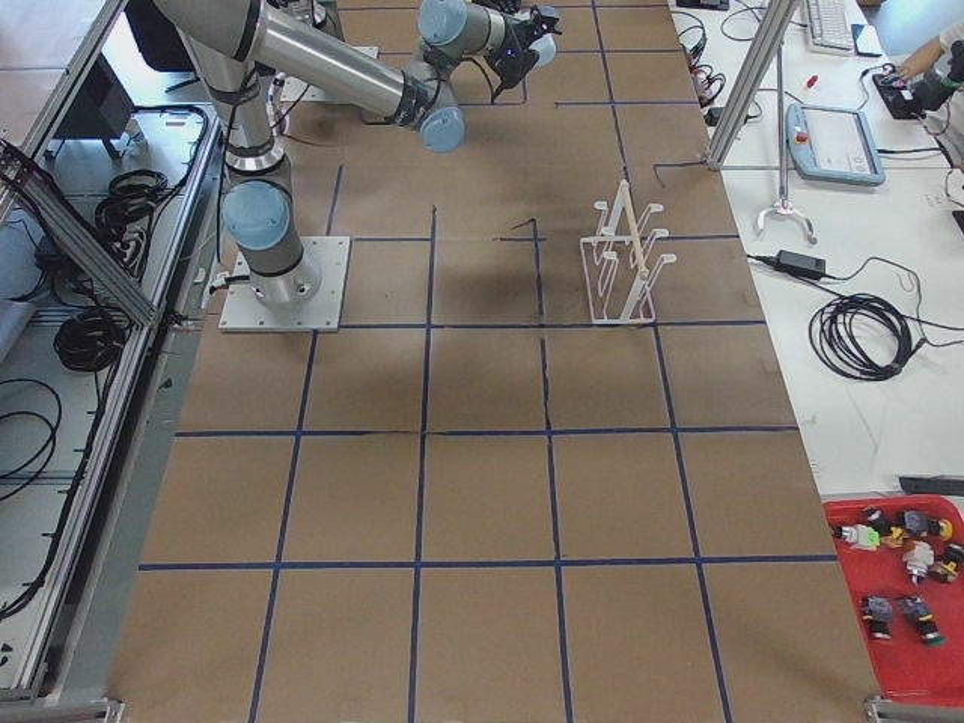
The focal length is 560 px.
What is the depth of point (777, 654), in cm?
86.9
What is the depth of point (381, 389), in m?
1.111
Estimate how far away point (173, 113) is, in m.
2.554
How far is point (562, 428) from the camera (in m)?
1.062
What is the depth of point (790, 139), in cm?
150.5
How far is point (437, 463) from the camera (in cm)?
103.3
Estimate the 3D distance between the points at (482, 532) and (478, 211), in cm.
75.3
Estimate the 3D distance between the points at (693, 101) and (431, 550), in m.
1.370
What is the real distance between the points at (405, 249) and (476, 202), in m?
0.218
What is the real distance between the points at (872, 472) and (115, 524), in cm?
208.4
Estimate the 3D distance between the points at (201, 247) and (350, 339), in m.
1.528
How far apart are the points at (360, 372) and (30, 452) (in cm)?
132.6
